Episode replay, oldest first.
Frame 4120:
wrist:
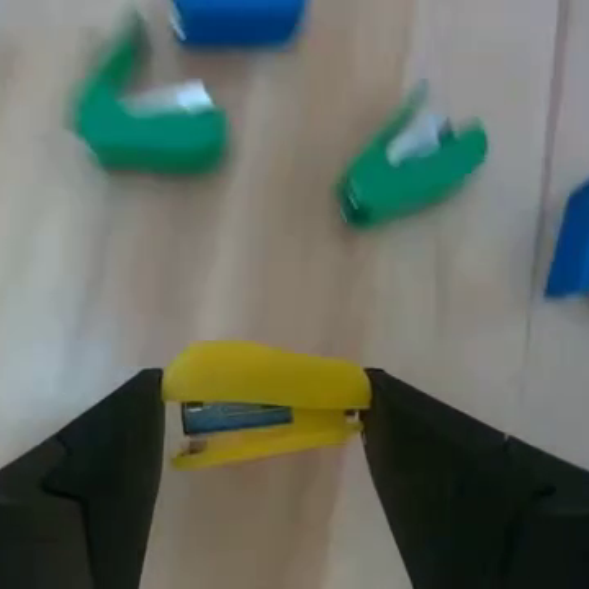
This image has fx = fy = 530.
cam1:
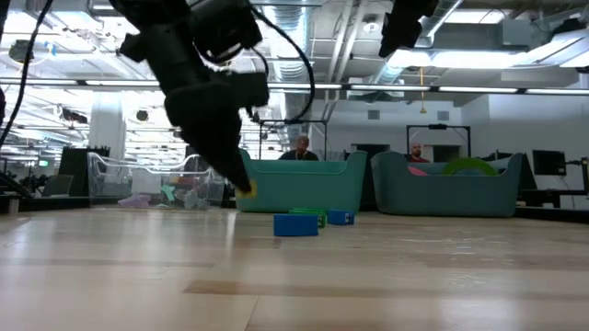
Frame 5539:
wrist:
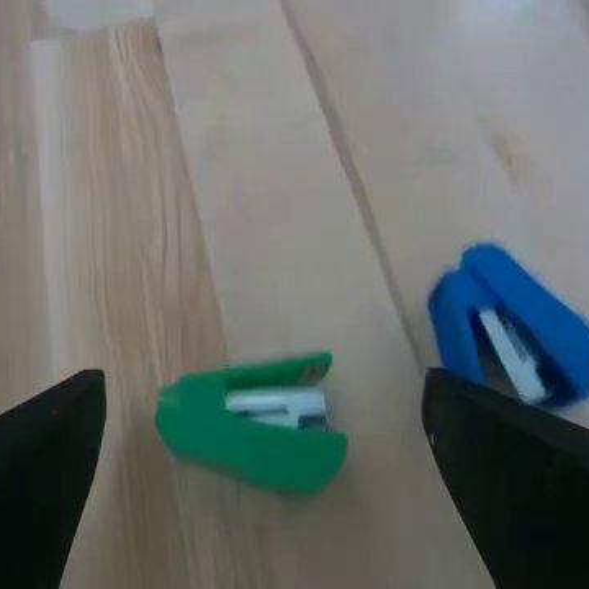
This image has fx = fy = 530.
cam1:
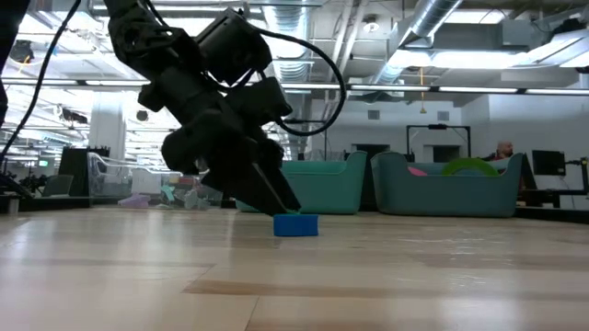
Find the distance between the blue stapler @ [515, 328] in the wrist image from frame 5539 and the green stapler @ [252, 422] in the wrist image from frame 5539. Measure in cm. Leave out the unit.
6.1
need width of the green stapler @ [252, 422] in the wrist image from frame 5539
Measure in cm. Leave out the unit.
3.3
